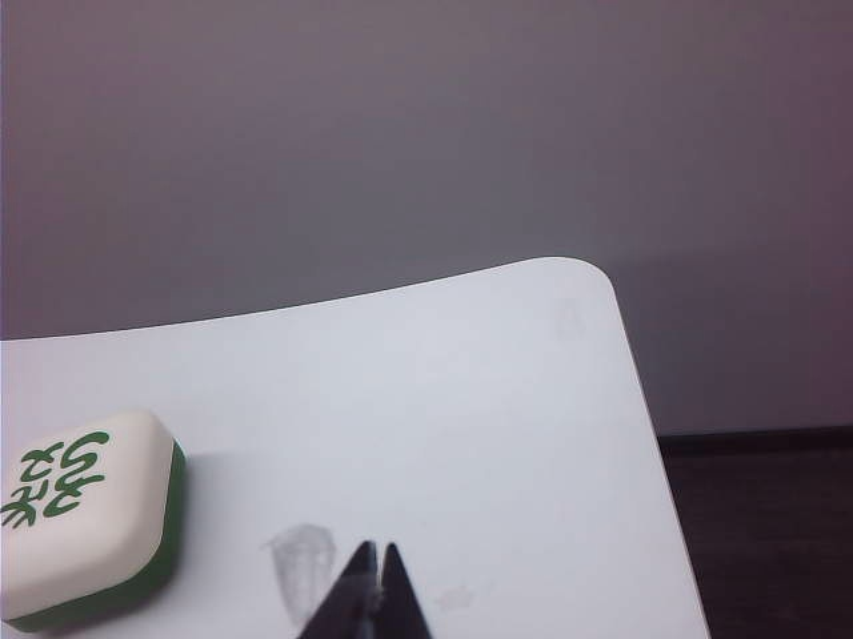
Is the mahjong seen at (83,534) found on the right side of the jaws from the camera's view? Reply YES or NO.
NO
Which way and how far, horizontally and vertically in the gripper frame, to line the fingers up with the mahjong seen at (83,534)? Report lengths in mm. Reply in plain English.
To line the gripper up with the mahjong seen at (83,534) in its own frame, it should move 157 millimeters to the left and 152 millimeters down.
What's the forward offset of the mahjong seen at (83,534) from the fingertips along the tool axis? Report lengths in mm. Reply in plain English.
The remaining forward travel before the fingers are even with the mahjong seen at (83,534) is 123 millimeters.
